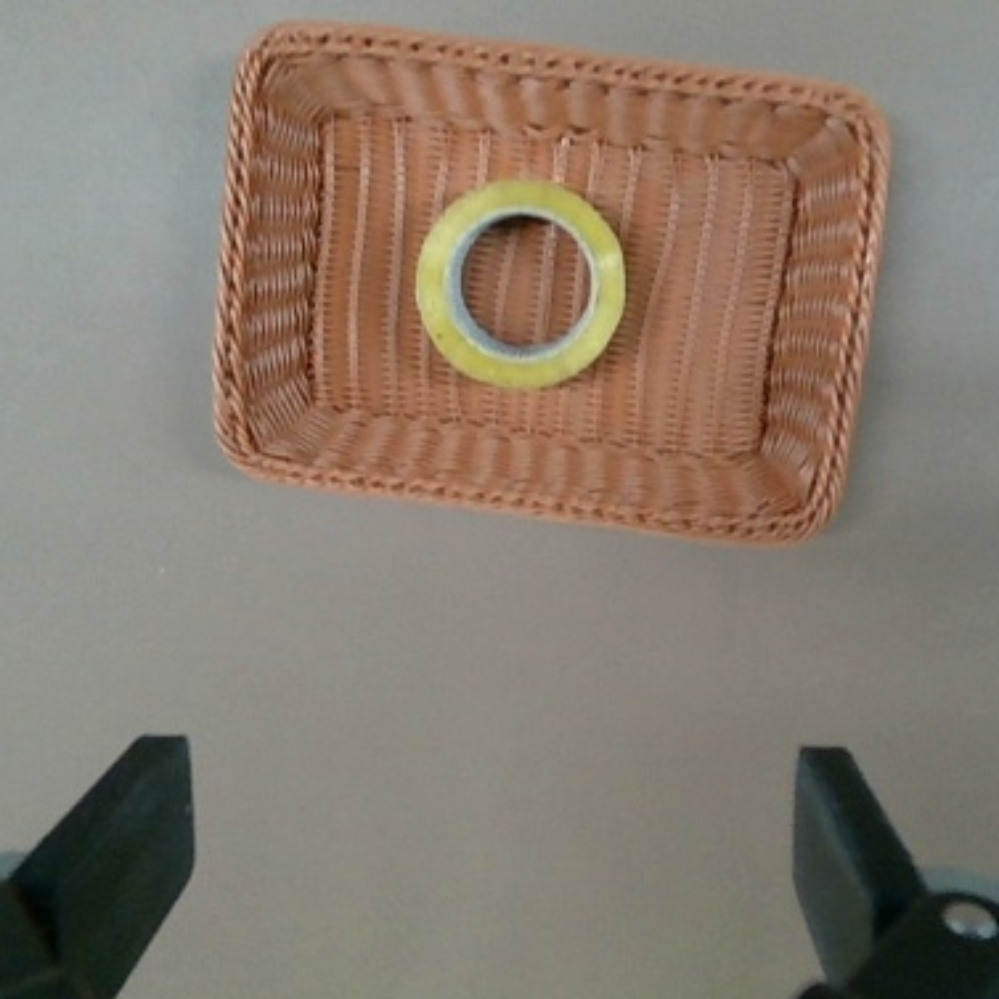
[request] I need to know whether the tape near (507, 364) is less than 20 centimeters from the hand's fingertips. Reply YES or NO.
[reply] NO
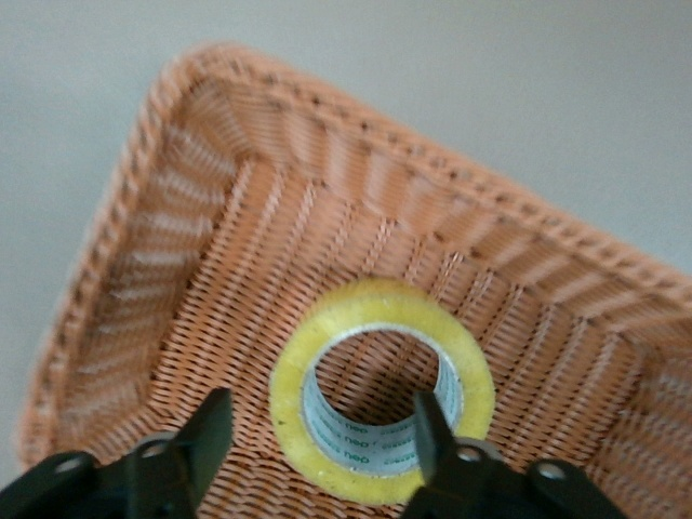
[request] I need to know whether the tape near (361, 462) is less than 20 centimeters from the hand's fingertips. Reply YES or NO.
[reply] YES
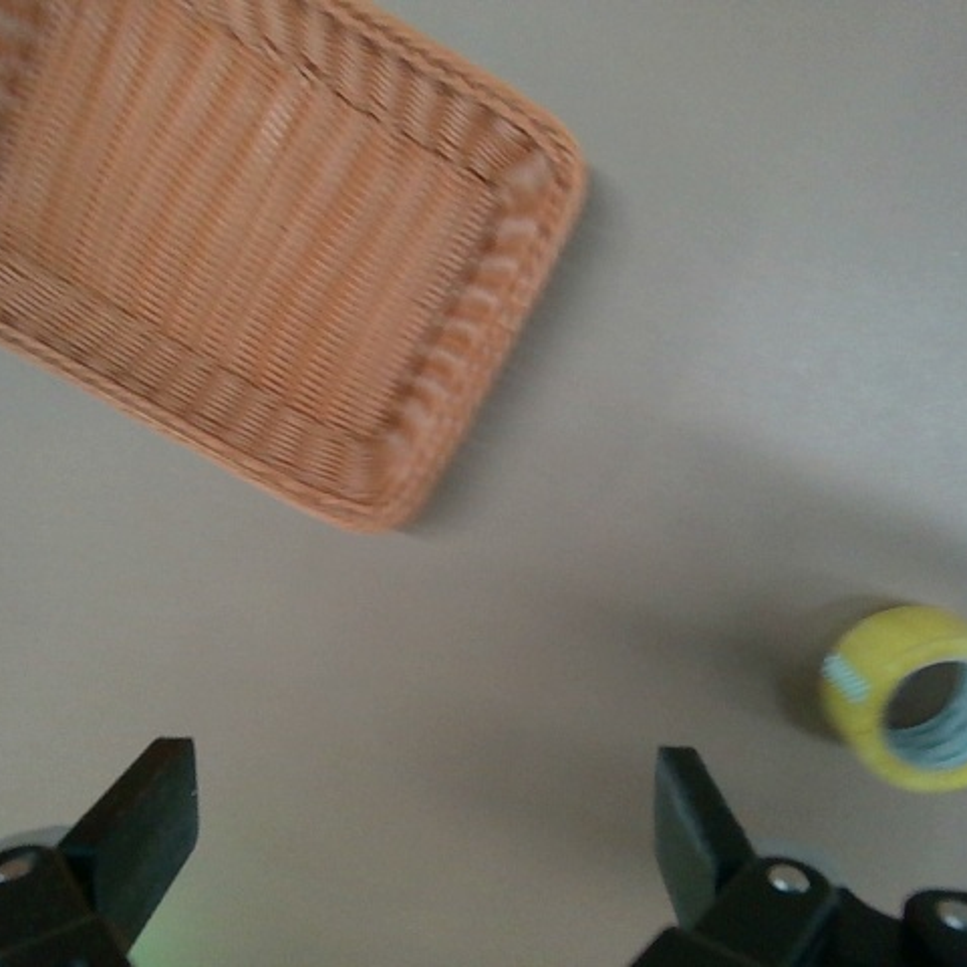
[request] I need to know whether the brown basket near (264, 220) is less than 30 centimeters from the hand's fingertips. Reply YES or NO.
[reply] NO
